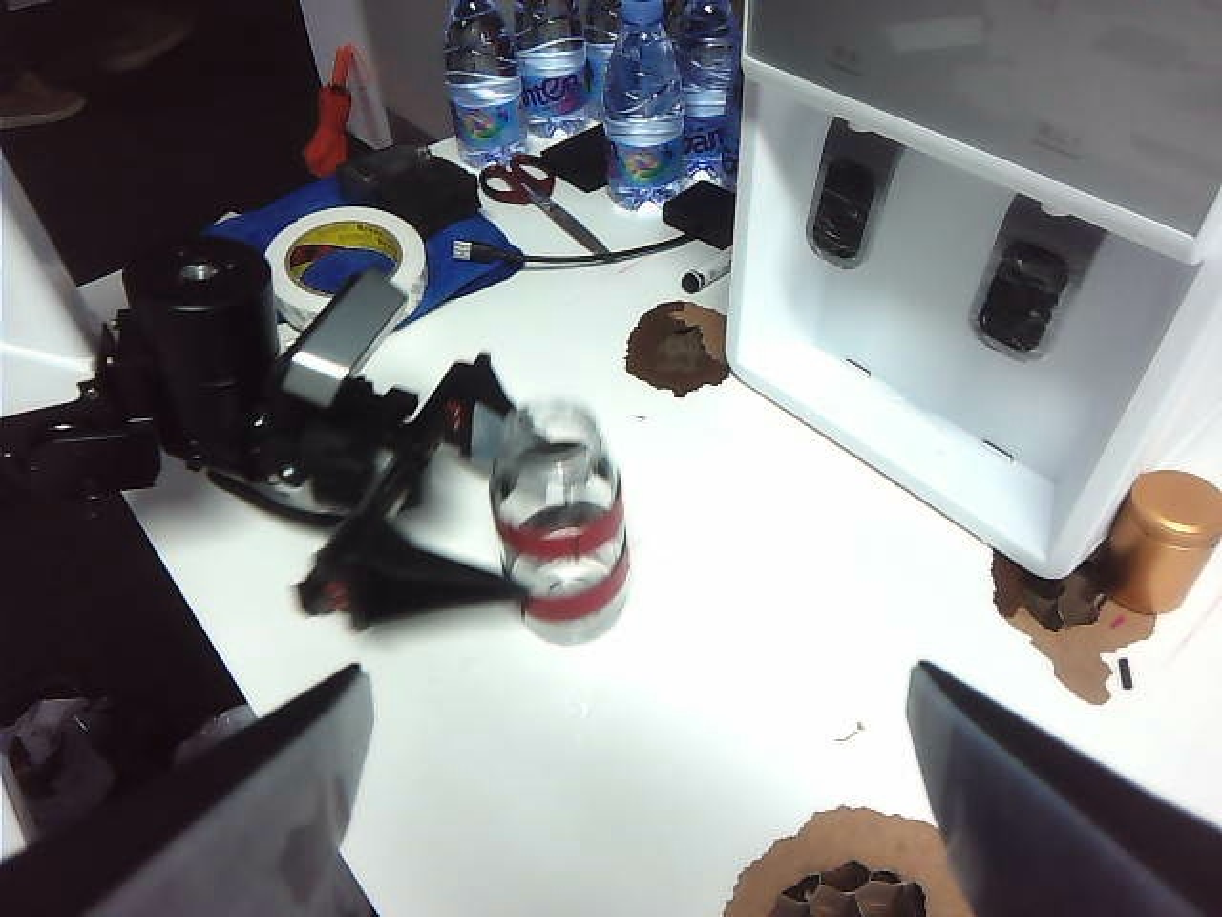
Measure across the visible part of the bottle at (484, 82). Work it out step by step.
Real size ~ 6.4 cm
Edges: (447, 85), (519, 80)
Apparent size = sqrt((519 - 447)**2 + (85 - 80)**2) = 72 px
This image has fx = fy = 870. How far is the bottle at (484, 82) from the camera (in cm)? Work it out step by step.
Depth = focal length * real size / apparent size = 870 * 6.4 / 72 = 77.3 cm
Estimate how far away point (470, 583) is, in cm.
40.6
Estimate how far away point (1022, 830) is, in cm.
8.5
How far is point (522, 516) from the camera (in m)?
0.393
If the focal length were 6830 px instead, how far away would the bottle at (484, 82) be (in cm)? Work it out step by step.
Depth = focal length * real size / apparent size = 6830 * 6.4 / 72 = 607.1 cm
